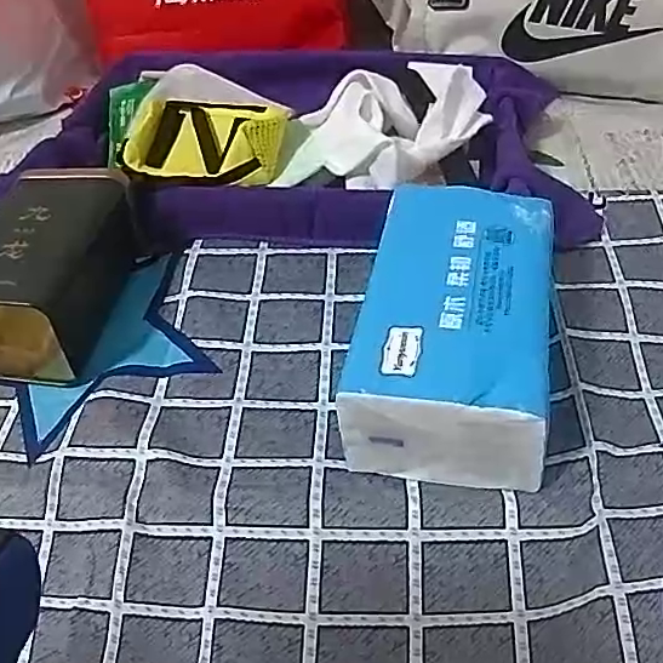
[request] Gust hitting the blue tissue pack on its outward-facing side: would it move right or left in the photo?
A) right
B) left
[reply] B)
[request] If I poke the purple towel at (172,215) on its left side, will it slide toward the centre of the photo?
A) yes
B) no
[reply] A)
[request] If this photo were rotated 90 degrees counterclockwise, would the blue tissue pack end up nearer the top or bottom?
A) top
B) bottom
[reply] A)
